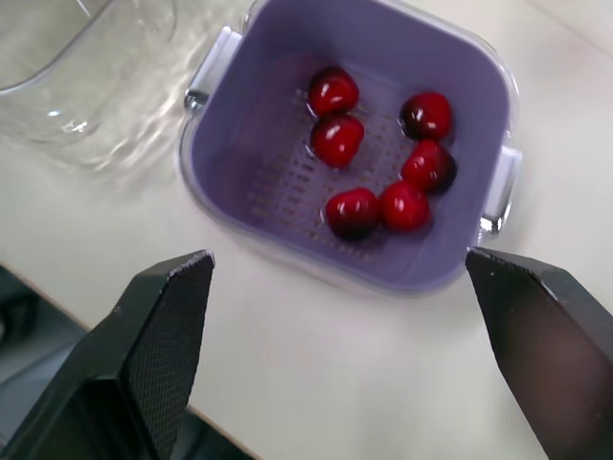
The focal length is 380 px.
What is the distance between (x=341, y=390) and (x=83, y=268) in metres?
0.17

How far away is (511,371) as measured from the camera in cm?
7.8

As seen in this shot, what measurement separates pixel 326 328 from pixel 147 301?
177 millimetres

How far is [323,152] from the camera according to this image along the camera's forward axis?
0.22 meters

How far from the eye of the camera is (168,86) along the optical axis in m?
0.25

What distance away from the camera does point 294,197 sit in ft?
0.77

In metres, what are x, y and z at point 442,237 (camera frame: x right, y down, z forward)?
(0.076, 0.002, 0.206)

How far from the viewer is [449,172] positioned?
0.731ft

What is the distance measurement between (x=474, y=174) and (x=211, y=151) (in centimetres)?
14.1

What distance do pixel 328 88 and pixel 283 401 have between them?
189 millimetres

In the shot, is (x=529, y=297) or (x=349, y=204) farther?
(x=349, y=204)

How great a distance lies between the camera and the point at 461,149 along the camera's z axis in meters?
0.22

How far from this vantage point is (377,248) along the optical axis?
0.23 meters

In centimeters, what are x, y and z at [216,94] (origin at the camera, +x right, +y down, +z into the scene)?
(-4.2, -6.5, 17.6)

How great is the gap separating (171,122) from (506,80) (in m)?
0.20

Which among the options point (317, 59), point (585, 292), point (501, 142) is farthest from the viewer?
point (317, 59)

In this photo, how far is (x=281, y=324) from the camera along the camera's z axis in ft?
0.76

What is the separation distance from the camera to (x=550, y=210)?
25.5 cm

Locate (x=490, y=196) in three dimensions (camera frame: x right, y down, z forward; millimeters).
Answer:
(90, -17, 180)

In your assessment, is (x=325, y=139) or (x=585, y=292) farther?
(x=325, y=139)

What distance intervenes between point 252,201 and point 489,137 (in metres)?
0.14

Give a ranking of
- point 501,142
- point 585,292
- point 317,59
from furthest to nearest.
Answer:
1. point 317,59
2. point 501,142
3. point 585,292

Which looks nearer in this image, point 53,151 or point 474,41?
point 474,41
